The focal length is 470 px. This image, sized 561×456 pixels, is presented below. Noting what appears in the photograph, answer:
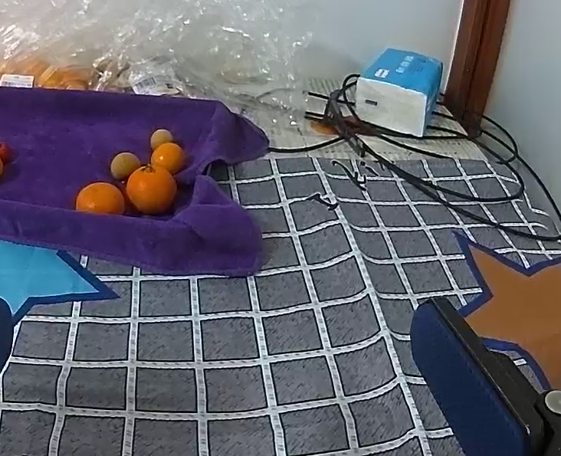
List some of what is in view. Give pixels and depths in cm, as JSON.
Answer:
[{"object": "purple towel", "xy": [66, 118], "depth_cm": 48.9}, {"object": "blue-white box", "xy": [401, 91], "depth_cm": 52.7}]

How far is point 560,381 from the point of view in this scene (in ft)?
0.97

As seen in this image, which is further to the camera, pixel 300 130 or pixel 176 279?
pixel 300 130

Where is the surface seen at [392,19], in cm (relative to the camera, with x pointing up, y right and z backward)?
(30.3, 17.5, -64.3)

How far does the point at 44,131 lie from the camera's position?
1.555 feet

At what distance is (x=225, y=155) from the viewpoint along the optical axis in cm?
43.7

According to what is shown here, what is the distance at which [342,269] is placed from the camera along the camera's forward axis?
1.204ft

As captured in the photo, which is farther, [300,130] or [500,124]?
[500,124]

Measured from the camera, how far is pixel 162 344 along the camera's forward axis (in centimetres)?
30.5

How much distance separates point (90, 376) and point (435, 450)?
21.9cm

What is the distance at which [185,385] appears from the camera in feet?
0.93

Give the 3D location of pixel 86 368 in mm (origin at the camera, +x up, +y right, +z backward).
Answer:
(-94, -122, -279)

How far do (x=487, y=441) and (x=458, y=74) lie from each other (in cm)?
69.8

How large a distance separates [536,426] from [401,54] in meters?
0.63

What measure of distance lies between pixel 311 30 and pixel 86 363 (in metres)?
0.47

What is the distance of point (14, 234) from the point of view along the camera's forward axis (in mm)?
344

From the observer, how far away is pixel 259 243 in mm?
360

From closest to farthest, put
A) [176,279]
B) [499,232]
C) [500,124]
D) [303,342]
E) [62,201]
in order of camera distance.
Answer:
[303,342]
[176,279]
[62,201]
[499,232]
[500,124]
